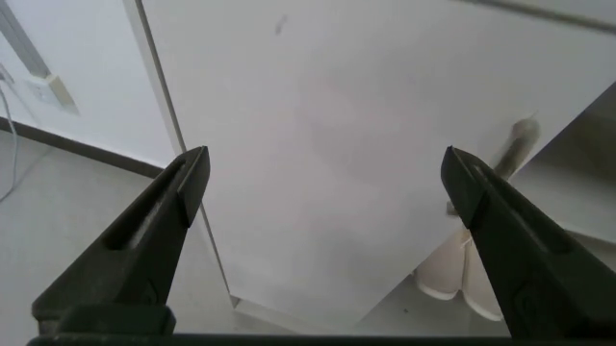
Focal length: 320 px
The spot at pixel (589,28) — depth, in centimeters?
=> 16.1
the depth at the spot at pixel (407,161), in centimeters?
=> 26.7
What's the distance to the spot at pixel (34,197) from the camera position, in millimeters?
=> 983
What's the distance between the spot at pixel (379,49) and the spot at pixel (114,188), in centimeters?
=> 106.2
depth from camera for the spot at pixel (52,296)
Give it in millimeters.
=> 66
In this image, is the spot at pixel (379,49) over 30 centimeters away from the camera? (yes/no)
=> no
